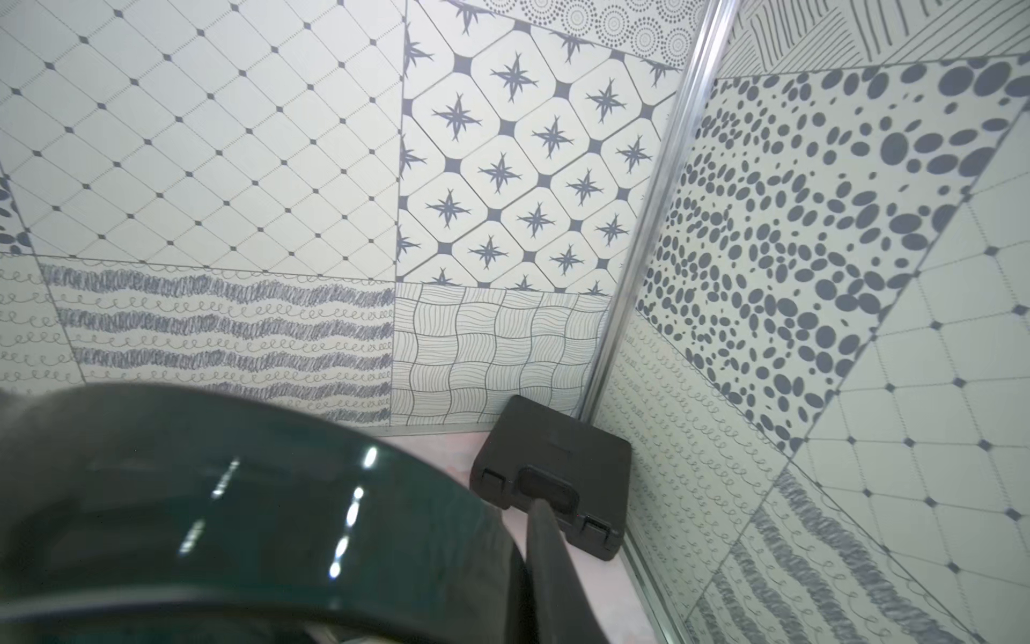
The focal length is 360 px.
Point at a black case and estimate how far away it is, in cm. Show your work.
Position in the image: (545, 457)
Endpoints: (487, 438), (626, 506)
Size in the image = sqrt((626 - 487)**2 + (506 - 438)**2) = 155 px
True size ~ 22.7 cm
Depth = focal length * true size / size in the image = 360 * 22.7 / 155 = 52.7 cm
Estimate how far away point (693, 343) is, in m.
0.515
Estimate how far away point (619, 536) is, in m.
0.492
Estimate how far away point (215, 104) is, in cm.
40.8
